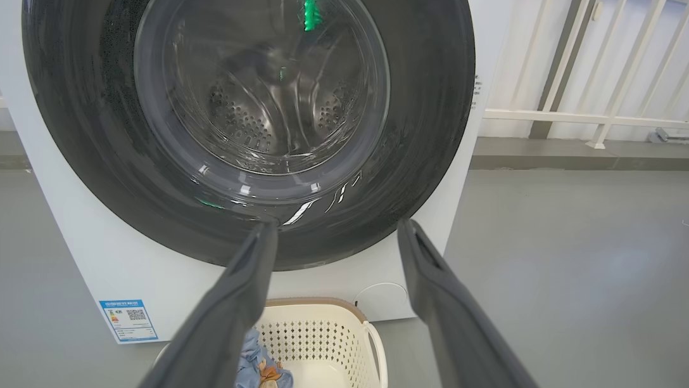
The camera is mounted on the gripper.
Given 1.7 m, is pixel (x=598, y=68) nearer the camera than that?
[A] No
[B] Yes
[B]

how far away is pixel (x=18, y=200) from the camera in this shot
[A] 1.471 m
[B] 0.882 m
[B]

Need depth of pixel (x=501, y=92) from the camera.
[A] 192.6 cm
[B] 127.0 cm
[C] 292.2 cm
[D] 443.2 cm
[B]

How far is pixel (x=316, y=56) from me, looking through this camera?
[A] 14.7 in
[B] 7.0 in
[A]

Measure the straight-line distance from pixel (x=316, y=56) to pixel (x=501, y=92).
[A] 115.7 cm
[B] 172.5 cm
[A]

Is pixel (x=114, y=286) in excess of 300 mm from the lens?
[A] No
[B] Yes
[B]

